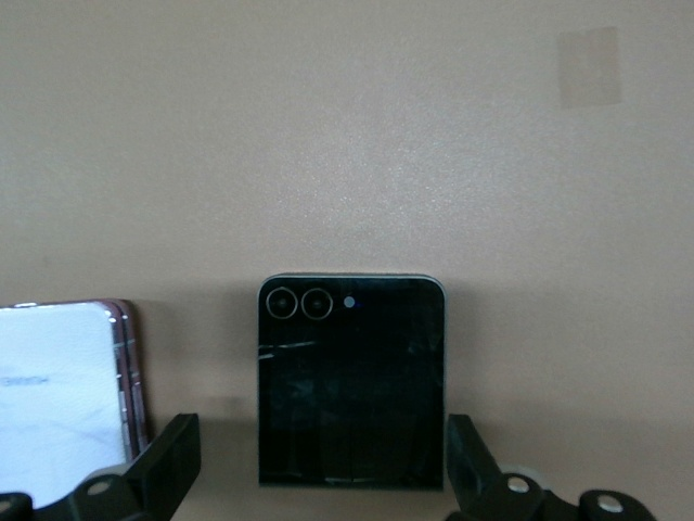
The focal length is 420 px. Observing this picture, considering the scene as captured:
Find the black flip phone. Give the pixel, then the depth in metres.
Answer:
(351, 381), 0.159 metres

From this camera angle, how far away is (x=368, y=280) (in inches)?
6.20

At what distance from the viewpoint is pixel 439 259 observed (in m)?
0.167

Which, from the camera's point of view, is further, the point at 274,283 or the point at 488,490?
the point at 274,283

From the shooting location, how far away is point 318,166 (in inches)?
6.58

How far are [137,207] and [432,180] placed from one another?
0.120 metres

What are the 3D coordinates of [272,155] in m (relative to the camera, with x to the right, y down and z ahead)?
(-0.031, -0.044, 0.168)

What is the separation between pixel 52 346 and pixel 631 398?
0.752 feet

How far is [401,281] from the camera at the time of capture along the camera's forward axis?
157 millimetres

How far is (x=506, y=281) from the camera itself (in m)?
0.166

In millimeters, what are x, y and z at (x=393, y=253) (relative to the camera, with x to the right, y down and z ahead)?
(17, -5, 167)

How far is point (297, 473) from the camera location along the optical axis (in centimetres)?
16.4

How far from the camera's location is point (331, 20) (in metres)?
0.164

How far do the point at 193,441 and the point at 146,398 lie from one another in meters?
0.045

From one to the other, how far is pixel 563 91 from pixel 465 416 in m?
0.128

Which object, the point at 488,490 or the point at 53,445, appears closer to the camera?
the point at 488,490

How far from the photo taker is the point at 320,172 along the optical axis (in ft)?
0.549
